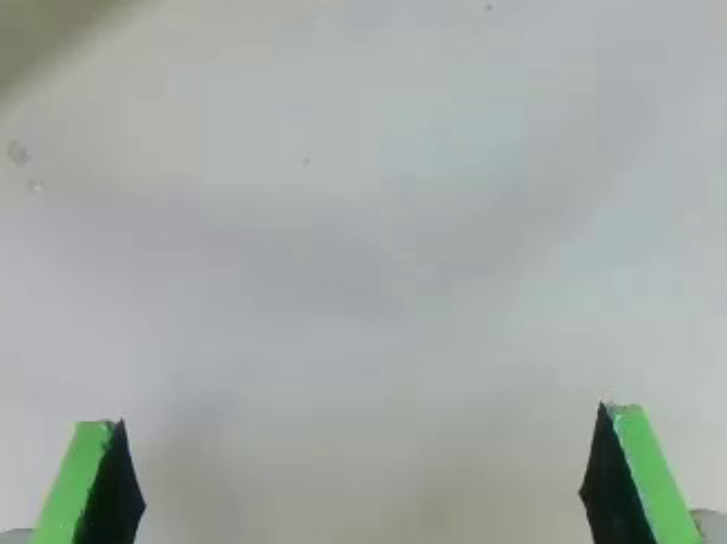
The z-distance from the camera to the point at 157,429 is 0.243 m.
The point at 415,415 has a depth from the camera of 0.235 m.
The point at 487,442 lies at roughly 0.233 m from the camera.
